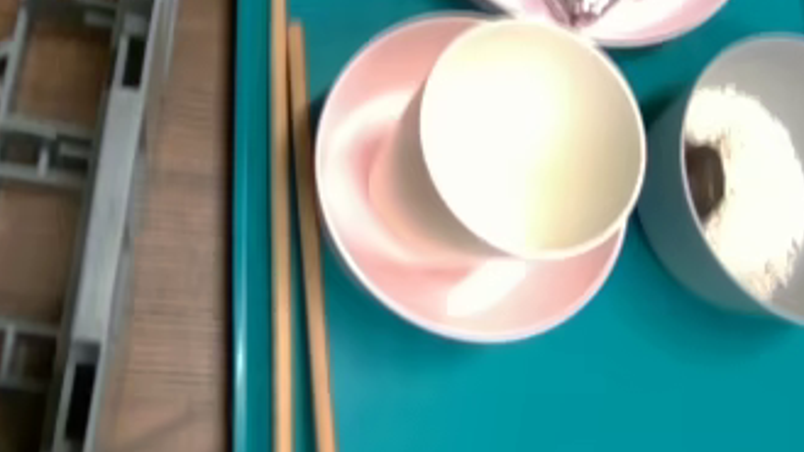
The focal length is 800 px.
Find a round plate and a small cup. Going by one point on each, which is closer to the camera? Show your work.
Round plate: at (499, 301), depth ≈ 29.4 cm
Small cup: at (511, 157), depth ≈ 24.7 cm
Compare the depths: 24.7 < 29.4
Closer to the camera: small cup
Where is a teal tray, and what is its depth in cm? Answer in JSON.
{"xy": [516, 443], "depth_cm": 31.5}
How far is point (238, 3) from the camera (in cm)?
31.4
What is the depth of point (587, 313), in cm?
33.4
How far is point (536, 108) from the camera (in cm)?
25.2
